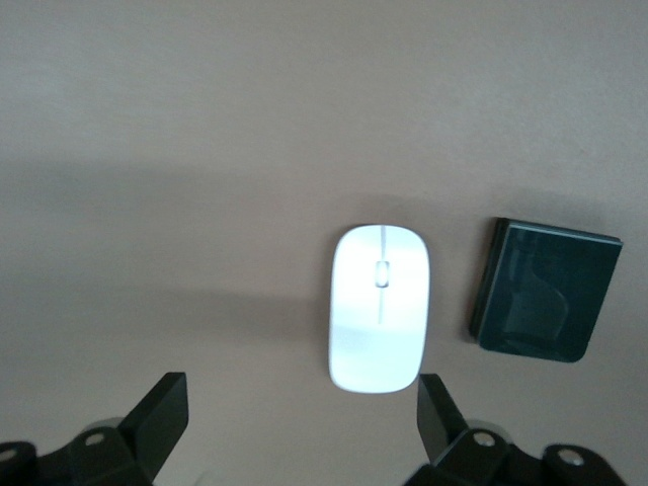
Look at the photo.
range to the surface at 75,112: 8.9 inches
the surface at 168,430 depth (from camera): 5.3 inches
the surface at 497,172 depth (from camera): 9.3 inches
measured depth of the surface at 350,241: 9.0 inches
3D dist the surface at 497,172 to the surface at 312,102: 4.7 inches
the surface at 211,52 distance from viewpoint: 8.7 inches
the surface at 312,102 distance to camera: 8.9 inches
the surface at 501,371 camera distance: 10.4 inches
